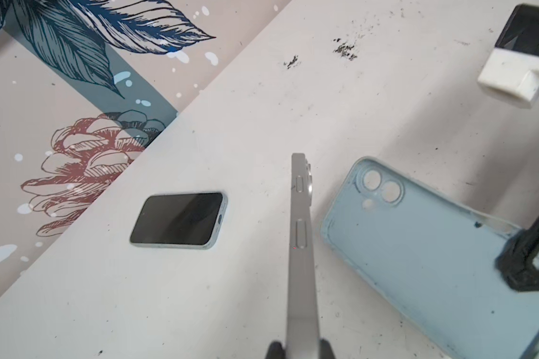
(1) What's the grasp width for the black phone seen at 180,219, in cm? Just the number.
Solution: 7.5
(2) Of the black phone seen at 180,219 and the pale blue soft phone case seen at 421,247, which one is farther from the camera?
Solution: black phone
